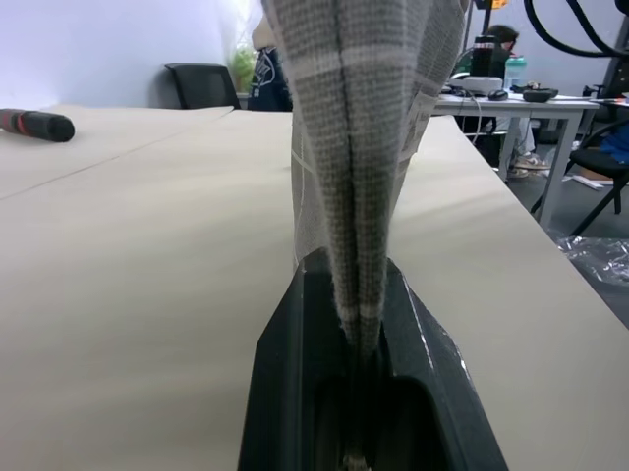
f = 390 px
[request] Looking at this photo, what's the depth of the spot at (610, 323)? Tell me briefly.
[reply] The camera depth at the spot at (610, 323) is 17.6 cm.
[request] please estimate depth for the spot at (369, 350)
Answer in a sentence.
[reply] The camera sees the spot at (369, 350) at a depth of 6.3 cm.
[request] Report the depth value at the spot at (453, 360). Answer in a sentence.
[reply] The spot at (453, 360) appears at a camera distance of 6.2 cm.
